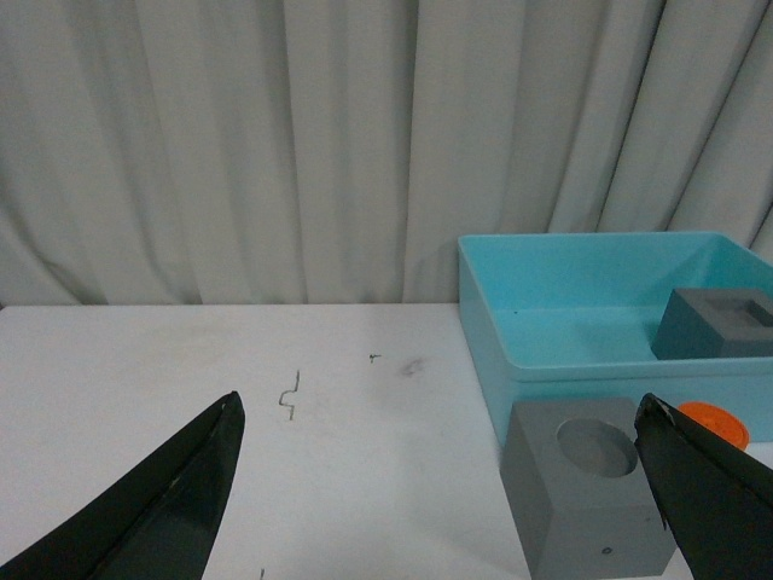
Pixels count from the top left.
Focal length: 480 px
- What is the projected distance from the fingertips to the round-recess cube @ <586, 500> along the approach direction (inches)? Number only.
= 4.2
- how far is the round-recess cube @ <586, 500> off the gripper line vertically in the hand cam
Use inches. Number only. Positive means up.
= -6.9
- how far left or right do the fingers have to go to be in line with the round-recess cube @ <586, 500>
Use inches. Number only. Use signs: + is right.
= 4.3
